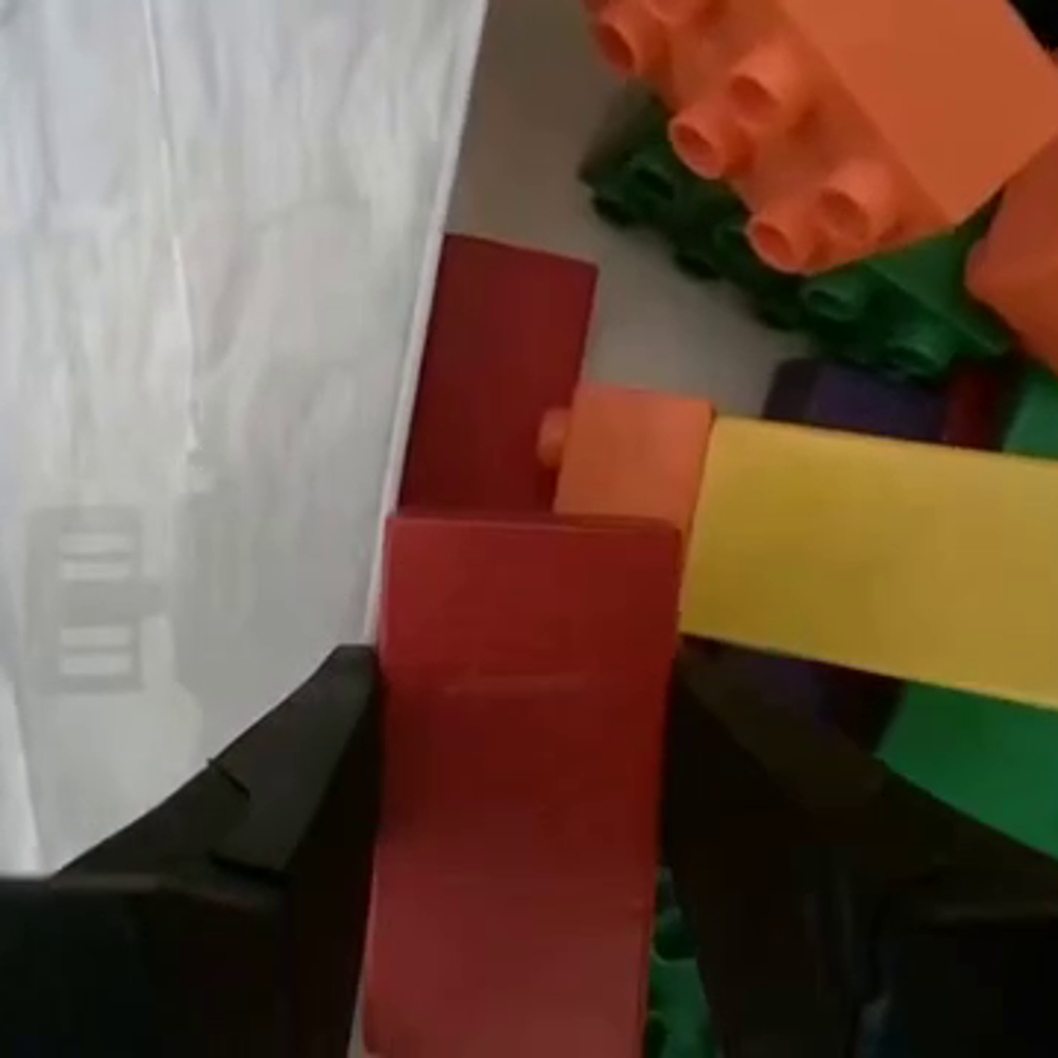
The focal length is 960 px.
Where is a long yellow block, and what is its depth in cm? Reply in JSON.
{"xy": [983, 571], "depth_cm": 11.5}
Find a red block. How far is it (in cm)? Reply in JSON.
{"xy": [530, 601], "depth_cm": 9.3}
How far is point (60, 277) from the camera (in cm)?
15.4
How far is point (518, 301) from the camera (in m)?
0.147
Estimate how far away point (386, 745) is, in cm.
9.4
